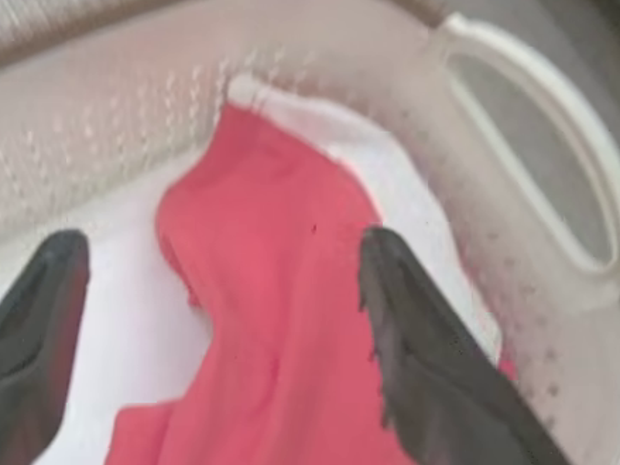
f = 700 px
Q1. distance the basket at (544, 132) and the shorts at (261, 386)
(Unit: mm)
A1. 139 mm.

Q2. distance the spot at pixel (85, 178) and the spot at pixel (151, 146)
(Unit: mm)
A2. 35 mm.

Q3. distance the spot at pixel (261, 161) and the spot at pixel (134, 146)
(Unit: mm)
A3. 63 mm.

Q4. distance the spot at pixel (170, 157) and the spot at pixel (285, 38)
(Unit: mm)
A4. 84 mm.

Q5. What distance is the basket at (544, 132) from the camera at? (Unit: mm)
A5. 263 mm.

Q6. Depth reading at the shorts at (261, 386)? (Unit: mm)
A6. 248 mm.

Q7. Can you tell if the spot at pixel (499, 272) is more than 170 mm away from the camera? True or false?
A7. True.

Q8. Let me know the depth of the spot at pixel (285, 38). (Unit: mm)
A8. 303 mm.

